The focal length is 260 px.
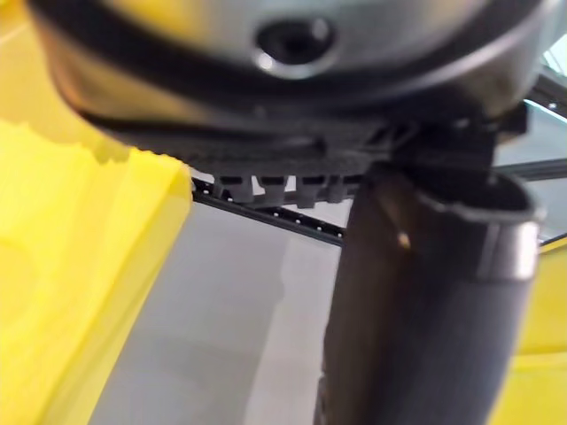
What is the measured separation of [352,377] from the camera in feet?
0.186

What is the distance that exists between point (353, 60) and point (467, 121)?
2.5 centimetres

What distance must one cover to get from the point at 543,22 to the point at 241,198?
0.097 meters

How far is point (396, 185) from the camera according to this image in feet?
0.162

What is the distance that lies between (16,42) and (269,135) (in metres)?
0.175

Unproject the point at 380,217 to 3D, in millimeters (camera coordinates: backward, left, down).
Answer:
(-52, -17, -2)

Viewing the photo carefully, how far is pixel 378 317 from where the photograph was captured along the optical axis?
0.051 meters

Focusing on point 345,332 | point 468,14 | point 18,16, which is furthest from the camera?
point 18,16

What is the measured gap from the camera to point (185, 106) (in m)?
0.048

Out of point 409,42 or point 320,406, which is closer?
point 409,42

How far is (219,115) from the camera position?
0.160ft

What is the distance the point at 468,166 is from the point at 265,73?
4.1 cm

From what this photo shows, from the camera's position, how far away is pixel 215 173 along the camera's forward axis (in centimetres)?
8.0

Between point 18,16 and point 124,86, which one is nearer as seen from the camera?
point 124,86

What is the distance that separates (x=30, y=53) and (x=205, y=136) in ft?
0.558

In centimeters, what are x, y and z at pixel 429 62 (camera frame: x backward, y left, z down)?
(-4.2, -2.2, -2.7)

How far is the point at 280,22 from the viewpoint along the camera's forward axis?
4.0cm

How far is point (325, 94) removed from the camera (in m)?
0.046

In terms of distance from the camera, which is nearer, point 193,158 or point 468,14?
point 468,14

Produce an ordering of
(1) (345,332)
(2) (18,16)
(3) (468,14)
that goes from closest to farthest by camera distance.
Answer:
(3) (468,14)
(1) (345,332)
(2) (18,16)

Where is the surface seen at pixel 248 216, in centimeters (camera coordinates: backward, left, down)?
(-58.8, 10.3, -2.5)

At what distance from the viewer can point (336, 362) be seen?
0.063 m

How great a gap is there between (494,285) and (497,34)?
0.038 meters
